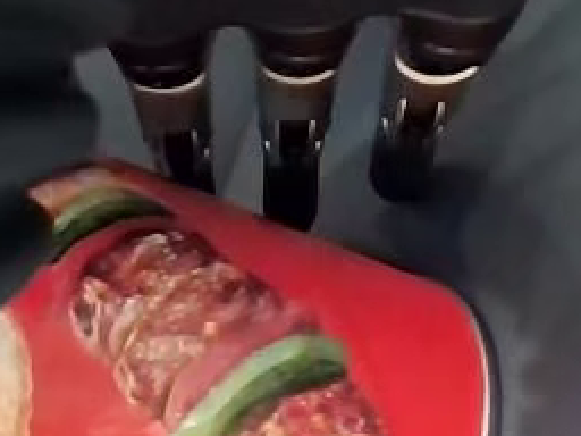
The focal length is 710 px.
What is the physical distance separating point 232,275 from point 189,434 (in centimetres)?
2.4

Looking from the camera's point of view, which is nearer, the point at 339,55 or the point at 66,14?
the point at 66,14

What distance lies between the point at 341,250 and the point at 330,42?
0.034 metres

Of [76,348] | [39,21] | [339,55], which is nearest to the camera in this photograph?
[39,21]

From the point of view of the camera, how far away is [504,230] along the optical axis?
0.143 m

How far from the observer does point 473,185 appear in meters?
0.158

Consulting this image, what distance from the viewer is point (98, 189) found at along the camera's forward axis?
106 millimetres

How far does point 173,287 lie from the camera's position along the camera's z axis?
0.339ft

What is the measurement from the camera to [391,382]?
0.365ft

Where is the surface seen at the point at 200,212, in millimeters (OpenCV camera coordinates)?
(-14, -1, 113)

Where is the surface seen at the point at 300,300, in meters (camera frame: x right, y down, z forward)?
(0.002, 0.013, 0.109)

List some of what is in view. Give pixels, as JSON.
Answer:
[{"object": "red can", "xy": [223, 396]}]

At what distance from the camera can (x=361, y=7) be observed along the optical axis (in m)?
0.089

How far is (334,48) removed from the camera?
0.122 metres

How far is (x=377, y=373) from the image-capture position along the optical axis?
0.110 m

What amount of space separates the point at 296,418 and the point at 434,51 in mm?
59

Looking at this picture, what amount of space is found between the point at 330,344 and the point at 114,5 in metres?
0.064

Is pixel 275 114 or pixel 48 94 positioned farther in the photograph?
pixel 275 114
